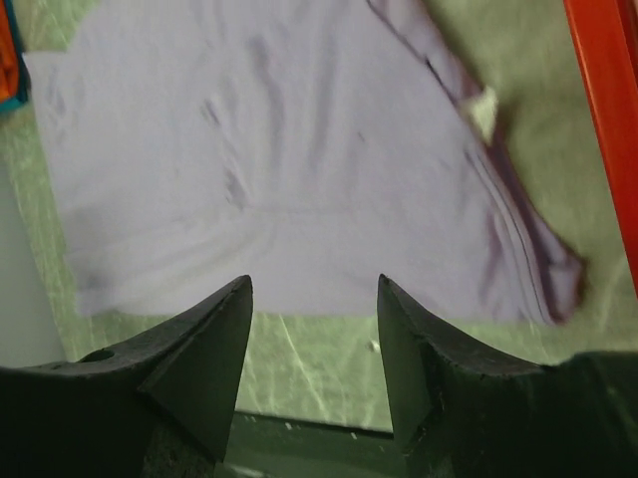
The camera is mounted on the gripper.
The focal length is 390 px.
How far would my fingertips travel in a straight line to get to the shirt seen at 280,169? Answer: ~192 mm
